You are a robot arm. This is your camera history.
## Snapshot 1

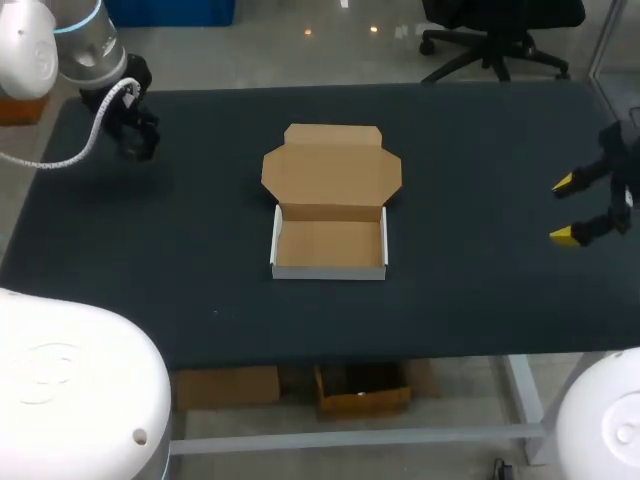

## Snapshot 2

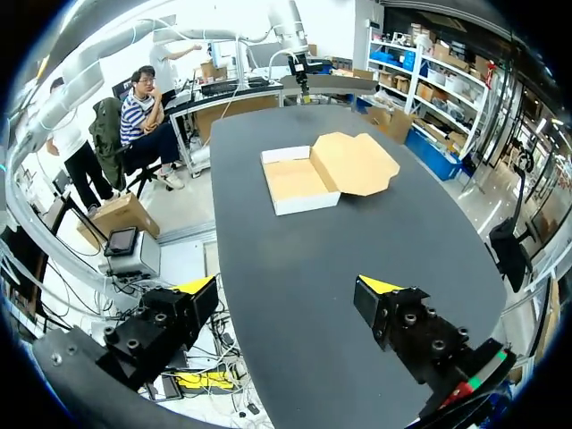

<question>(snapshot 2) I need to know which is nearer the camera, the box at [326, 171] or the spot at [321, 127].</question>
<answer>the box at [326, 171]</answer>
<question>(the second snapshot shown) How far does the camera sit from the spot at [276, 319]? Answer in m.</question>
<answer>0.267 metres</answer>
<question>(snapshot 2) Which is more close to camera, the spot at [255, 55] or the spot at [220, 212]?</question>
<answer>the spot at [220, 212]</answer>
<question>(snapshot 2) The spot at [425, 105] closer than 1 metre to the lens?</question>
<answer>no</answer>
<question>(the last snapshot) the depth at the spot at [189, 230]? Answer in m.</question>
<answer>1.240 metres</answer>
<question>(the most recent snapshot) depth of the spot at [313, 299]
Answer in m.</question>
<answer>0.288 metres</answer>
